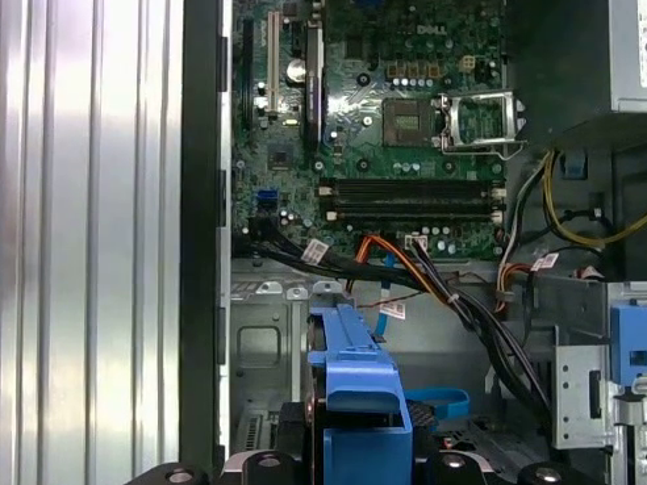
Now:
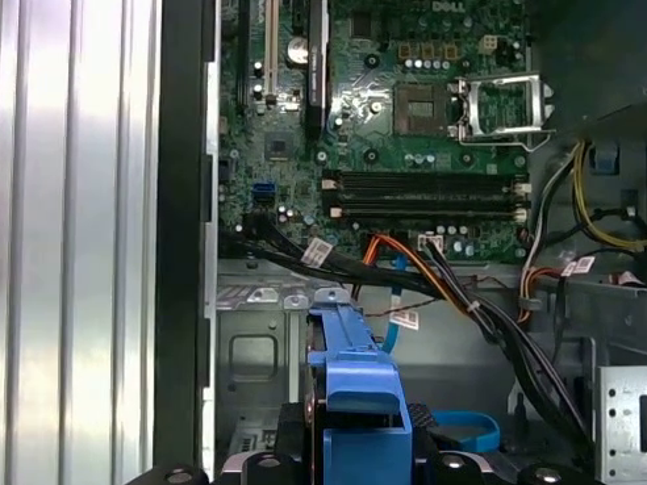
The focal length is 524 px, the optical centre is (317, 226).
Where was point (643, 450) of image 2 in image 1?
[592, 416]
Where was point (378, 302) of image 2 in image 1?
[369, 295]
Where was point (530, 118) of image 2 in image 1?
[505, 130]
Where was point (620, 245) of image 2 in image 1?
[584, 242]
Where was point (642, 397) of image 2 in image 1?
[591, 372]
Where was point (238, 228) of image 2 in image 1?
[245, 230]
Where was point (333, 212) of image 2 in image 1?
[329, 215]
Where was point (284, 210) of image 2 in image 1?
[286, 214]
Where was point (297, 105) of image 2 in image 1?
[297, 120]
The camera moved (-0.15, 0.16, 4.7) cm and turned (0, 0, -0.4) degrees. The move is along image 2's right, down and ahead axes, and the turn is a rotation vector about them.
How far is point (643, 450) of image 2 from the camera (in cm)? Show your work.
Match in image 1: (592, 416)
Lens distortion: small
Corrected for the turn = (592, 416) rotated by (0, 0, 0.4) degrees = (591, 418)
Shift in x = 591 − 643 = -52 px
Pixels from centre = 591 − 317 = 274 px
Depth = (focal length × move right − pixels from centre × move ahead) / shift = (524 × (-0.15) − 274 × 4.7) / (-52) = (-78.6 − 1287.8) / (-52) = -1366.4 / (-52) = 26.3 cm
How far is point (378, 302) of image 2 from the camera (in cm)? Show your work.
Match in image 1: (369, 295)
Lens distortion: small
Corrected for the turn = (369, 295) rotated by (0, 0, 0.4) degrees = (369, 295)
Shift in x = 369 − 378 = -9 px, too small to triangulate
Estimated depth ≈ 36.1 cm
